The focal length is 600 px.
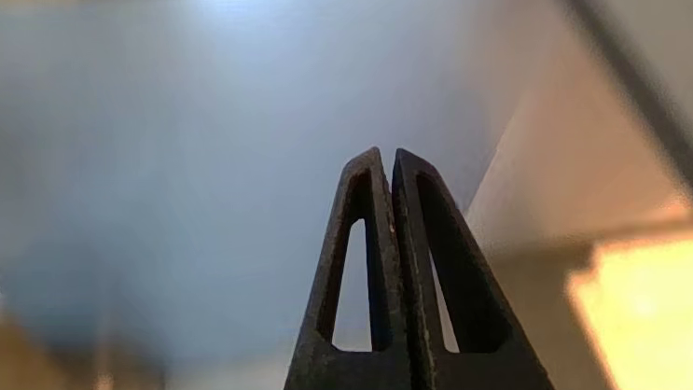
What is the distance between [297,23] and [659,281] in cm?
112.0

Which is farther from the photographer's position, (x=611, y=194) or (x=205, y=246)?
(x=611, y=194)

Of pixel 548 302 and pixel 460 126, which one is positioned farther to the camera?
pixel 548 302

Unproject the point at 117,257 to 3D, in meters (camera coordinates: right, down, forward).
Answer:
(-0.283, 0.077, 0.743)

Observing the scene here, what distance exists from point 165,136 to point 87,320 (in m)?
0.421

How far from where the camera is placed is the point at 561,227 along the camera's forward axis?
1158 mm

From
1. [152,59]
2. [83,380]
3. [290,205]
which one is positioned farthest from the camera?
[83,380]

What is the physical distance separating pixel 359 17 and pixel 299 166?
0.687 ft

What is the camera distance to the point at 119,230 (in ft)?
2.289

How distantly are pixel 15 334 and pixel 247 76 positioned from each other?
758 mm

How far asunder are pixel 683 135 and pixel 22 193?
580mm

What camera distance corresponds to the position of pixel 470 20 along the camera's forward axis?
0.552 m

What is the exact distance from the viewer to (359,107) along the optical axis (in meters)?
0.617

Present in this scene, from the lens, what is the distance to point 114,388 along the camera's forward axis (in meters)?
1.059

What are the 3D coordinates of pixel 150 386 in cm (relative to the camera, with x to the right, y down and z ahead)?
(-34.8, 33.8, 106.7)

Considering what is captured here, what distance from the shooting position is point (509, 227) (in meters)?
1.107

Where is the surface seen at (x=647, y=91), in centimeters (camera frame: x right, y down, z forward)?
(18.9, -6.5, 38.4)

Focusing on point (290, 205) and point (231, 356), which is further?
point (231, 356)

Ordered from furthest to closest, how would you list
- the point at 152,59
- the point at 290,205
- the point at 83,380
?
the point at 83,380
the point at 290,205
the point at 152,59

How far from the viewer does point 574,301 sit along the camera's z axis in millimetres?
1257

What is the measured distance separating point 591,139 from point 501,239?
0.306 meters

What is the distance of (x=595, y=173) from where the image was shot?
1014mm

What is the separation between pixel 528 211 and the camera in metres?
1.071
